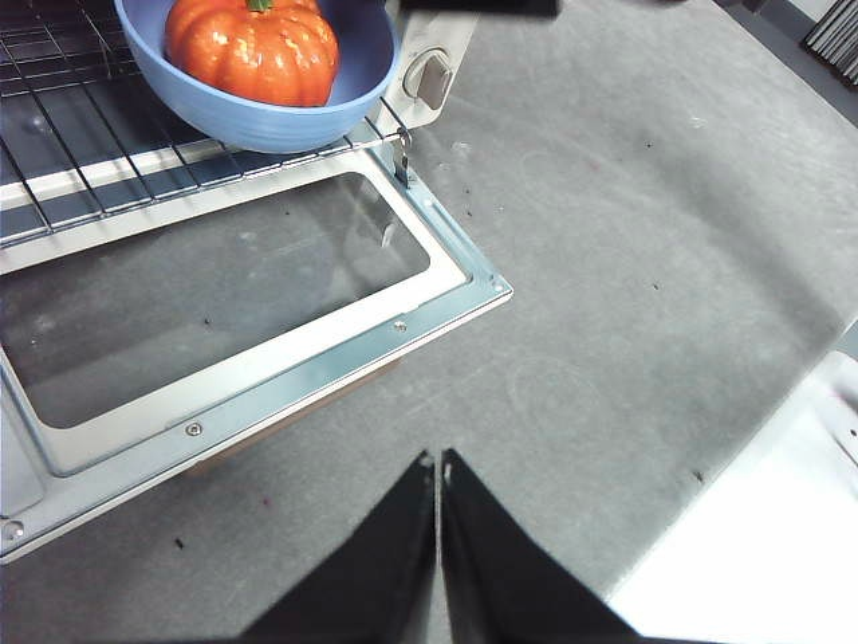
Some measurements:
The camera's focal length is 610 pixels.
Could you work out the full three-part move from my fingertips to the orange pumpkin?
Answer: left 86 mm / up 91 mm / forward 214 mm
What distance is the blue bowl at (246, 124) from the robot's fingertips?
Answer: 221 mm
